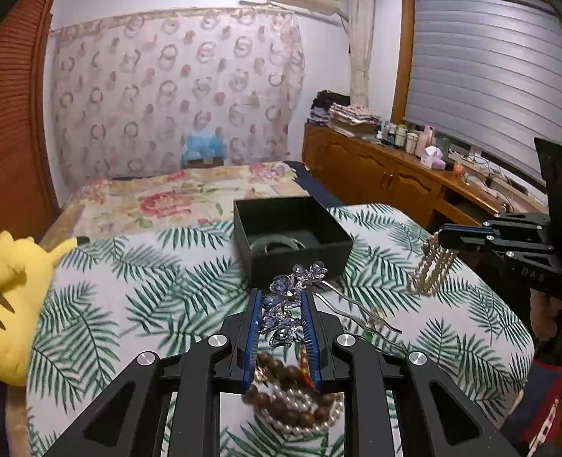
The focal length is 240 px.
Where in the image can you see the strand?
[430, 267]

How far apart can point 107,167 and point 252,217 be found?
6.593 ft

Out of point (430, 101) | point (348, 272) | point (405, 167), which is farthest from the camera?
point (430, 101)

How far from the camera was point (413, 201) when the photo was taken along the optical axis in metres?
1.256

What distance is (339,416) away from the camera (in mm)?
151

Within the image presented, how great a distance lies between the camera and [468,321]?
0.238 metres

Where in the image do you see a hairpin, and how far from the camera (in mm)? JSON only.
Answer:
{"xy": [288, 302], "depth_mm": 126}

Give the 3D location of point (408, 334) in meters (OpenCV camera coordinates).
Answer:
(0.150, 0.123, 0.229)

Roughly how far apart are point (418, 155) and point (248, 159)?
1.463 m

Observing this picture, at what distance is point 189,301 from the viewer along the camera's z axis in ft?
0.803

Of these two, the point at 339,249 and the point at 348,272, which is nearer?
the point at 339,249

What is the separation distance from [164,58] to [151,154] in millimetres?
850

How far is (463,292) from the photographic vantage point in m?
0.288

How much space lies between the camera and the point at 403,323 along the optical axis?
243mm

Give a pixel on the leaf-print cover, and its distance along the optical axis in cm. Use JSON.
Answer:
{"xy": [102, 294], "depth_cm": 22.5}

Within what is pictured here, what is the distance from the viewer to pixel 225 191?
3.860ft

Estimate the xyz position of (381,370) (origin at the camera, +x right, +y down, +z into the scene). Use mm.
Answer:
(33, 47, 63)

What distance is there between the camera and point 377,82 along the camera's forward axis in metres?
1.725

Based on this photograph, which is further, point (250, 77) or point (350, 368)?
point (250, 77)

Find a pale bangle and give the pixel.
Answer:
(278,244)

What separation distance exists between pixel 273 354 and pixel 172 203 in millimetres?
995
